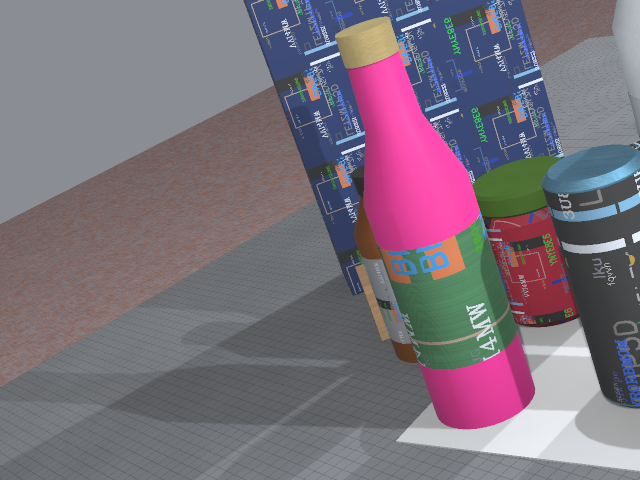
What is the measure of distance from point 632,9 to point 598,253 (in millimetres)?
124

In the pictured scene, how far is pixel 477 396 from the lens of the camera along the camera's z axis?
1.996 feet

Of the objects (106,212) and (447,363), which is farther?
(106,212)

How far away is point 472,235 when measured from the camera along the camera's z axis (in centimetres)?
58.5

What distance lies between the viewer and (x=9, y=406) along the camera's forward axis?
0.89 meters

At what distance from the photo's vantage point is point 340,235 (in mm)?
839

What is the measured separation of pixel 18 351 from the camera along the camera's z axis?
3.34m

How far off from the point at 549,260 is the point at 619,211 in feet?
0.47

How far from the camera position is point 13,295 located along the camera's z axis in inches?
154.08

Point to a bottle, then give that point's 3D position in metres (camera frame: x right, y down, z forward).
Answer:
(433,243), at (0.060, 0.002, 0.577)

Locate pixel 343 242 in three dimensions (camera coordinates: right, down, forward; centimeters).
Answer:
(1.8, 0.2, 84.1)

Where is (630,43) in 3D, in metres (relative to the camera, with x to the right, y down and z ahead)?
(0.158, -0.100, 0.555)

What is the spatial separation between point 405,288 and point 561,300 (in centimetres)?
13.8

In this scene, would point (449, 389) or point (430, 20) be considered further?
point (430, 20)

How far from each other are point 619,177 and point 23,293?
3.58 metres

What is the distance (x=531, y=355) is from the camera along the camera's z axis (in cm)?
67.3

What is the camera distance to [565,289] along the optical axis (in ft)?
2.24

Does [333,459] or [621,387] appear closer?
[621,387]
